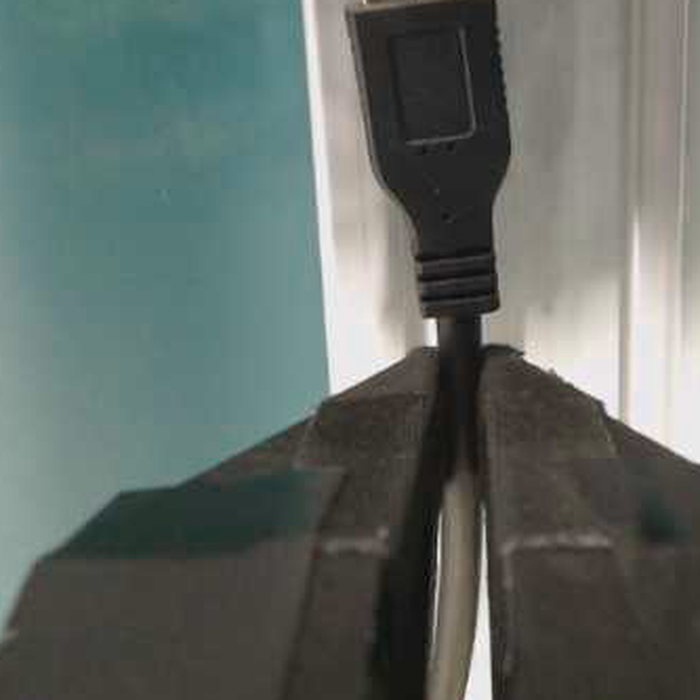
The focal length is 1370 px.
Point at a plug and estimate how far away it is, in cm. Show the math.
Location: (421, 24)
Edges: (361, 105), (503, 89)
Apparent span = sqrt((503 - 361)^2 + (105 - 89)^2) = 143 px
Real span: about 1.6 cm
Distance = focal length * real span / apparent span = 1370 * 1.6 / 143 = 15.3 cm
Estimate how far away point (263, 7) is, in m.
0.196
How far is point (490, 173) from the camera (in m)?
0.154
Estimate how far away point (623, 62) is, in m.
0.186
